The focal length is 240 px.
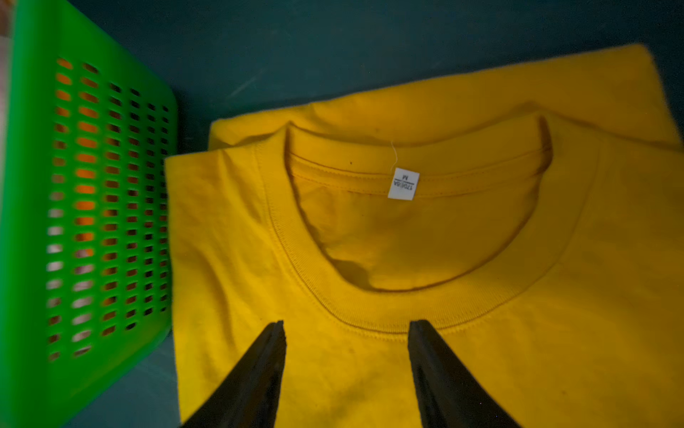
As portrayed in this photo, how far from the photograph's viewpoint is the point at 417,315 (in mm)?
133

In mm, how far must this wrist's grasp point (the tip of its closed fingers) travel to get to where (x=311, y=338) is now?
58

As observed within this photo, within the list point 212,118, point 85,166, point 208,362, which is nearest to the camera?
point 85,166

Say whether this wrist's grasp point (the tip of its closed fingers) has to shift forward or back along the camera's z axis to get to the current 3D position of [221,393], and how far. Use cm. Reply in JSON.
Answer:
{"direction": "back", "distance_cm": 3.6}

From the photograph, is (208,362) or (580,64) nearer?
(580,64)

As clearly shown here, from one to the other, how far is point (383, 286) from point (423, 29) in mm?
151

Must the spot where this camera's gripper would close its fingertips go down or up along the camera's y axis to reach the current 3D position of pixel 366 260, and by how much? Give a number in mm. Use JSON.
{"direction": "up", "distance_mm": 21}

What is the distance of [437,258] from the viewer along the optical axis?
0.451 ft

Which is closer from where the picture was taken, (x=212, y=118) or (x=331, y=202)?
(x=331, y=202)

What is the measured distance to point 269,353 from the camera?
0.243 ft

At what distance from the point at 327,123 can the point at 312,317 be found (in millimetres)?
112

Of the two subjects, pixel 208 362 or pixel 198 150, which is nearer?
pixel 208 362

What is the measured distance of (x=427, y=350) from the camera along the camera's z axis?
0.08 m

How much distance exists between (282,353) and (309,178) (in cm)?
9.3

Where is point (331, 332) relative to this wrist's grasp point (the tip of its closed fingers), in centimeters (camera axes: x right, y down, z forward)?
(-0.5, 1.9, 4.7)

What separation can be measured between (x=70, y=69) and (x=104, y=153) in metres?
0.04

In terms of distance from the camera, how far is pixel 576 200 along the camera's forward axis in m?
0.12

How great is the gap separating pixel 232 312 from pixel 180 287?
0.131ft

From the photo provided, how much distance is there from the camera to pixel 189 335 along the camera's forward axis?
16.1cm

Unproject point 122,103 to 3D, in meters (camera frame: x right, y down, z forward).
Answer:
(-0.125, -0.056, 0.138)

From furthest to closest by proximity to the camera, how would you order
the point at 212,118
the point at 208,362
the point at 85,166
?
the point at 212,118
the point at 208,362
the point at 85,166

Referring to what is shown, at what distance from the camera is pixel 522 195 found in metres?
0.13

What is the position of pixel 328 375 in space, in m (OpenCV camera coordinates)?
(-0.007, 0.094, 0.144)

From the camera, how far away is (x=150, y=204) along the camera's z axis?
0.507 feet

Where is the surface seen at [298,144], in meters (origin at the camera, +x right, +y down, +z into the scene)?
(-0.027, -0.038, 0.153)

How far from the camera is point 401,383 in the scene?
0.435 ft

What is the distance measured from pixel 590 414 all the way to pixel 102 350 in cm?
24.2
